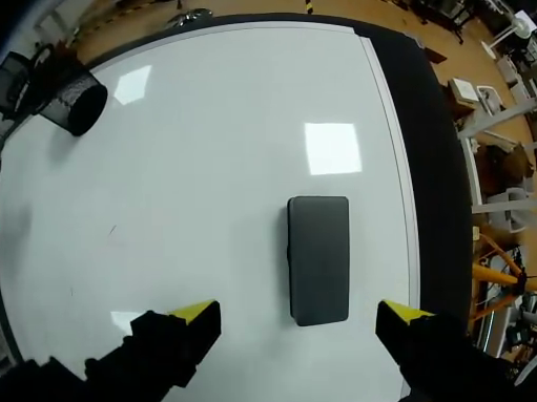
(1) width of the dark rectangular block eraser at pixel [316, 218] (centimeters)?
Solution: 5.1 centimeters
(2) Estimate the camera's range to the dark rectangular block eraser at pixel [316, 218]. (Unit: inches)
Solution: 7.0 inches
